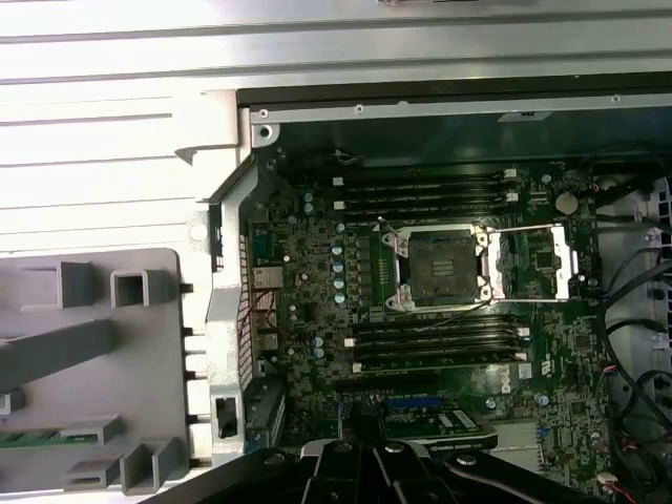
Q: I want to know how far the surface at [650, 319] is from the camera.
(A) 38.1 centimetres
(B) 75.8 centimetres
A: A
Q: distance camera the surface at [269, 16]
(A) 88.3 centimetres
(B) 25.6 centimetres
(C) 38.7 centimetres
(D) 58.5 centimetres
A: C
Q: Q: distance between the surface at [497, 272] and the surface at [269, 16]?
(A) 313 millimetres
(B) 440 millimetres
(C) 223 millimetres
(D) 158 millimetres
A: A
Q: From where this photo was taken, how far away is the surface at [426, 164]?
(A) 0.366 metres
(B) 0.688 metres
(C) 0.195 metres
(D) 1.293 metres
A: A
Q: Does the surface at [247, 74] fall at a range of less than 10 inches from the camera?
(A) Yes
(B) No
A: B
